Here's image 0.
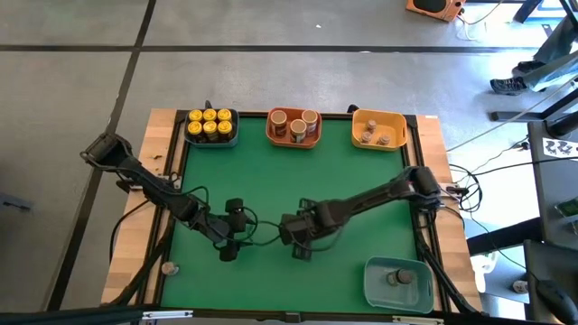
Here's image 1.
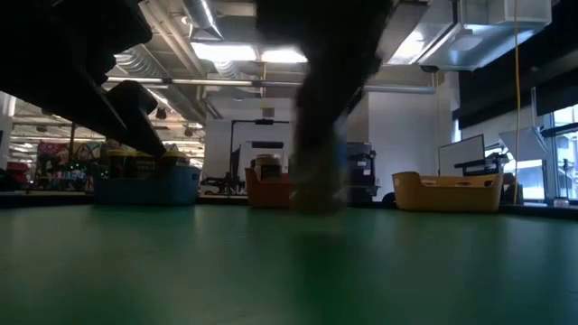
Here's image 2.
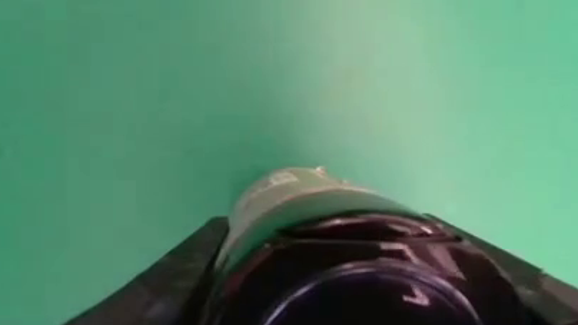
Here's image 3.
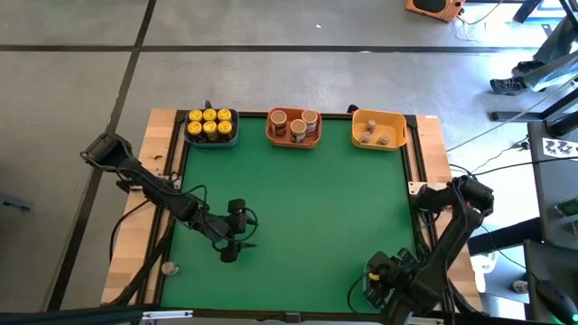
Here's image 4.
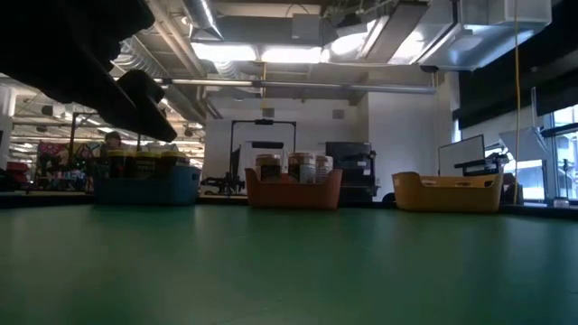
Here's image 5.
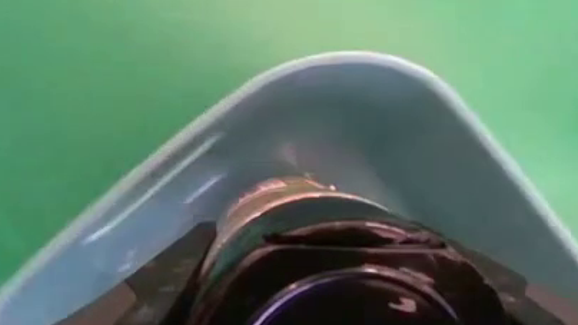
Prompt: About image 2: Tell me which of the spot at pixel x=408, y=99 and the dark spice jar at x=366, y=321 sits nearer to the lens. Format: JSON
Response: {"result": "dark spice jar at x=366, y=321"}

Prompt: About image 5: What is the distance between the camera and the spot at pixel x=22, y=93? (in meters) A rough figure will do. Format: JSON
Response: {"result_m": 0.18}

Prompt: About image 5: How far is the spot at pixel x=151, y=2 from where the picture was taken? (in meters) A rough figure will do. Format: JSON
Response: {"result_m": 0.18}

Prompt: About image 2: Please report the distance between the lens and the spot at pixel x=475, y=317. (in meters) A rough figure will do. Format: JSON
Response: {"result_m": 0.06}

